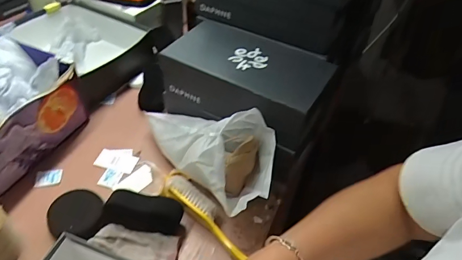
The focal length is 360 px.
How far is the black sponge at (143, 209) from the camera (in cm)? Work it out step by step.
Opposite edges: (104, 205), (181, 219)
Real size: about 13.2 cm
Apparent size = sqrt((181 - 104)^2 + (219 - 205)^2) = 78 px
Depth = focal length * real size / apparent size = 360 * 13.2 / 78 = 60.9 cm
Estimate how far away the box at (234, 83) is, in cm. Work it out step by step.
Opposite edges: (158, 55), (314, 103)
Real size: about 31.7 cm
Apparent size = sqrt((314 - 158)^2 + (103 - 55)^2) = 163 px
Depth = focal length * real size / apparent size = 360 * 31.7 / 163 = 70.0 cm
